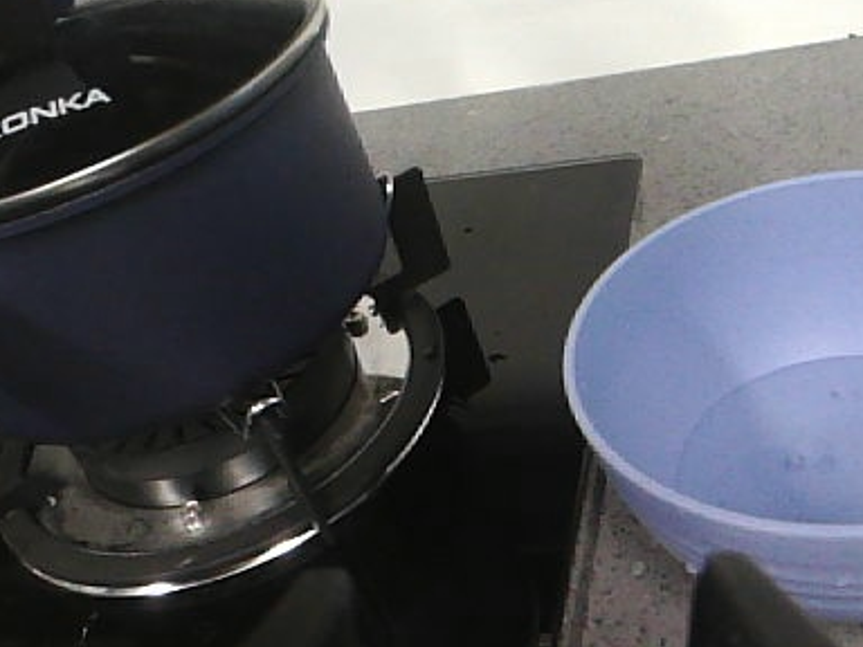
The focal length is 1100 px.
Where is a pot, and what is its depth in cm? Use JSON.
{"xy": [140, 228], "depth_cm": 29.8}
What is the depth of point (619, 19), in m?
0.595
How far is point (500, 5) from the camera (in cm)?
59.7
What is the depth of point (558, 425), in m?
0.385
